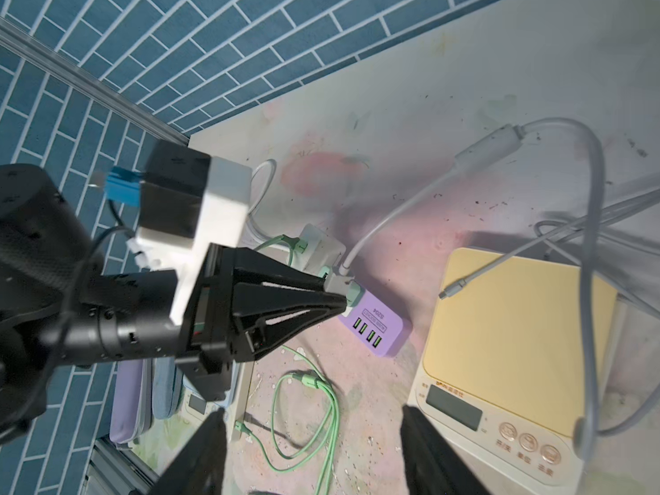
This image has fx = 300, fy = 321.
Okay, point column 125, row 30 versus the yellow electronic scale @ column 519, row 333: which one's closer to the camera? yellow electronic scale @ column 519, row 333
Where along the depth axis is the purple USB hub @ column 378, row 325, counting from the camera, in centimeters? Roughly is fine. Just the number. 35
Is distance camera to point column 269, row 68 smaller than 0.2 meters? Nope
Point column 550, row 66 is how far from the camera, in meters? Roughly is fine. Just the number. 0.36
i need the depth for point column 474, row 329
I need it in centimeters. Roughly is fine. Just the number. 30
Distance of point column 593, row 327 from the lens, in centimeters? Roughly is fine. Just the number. 25
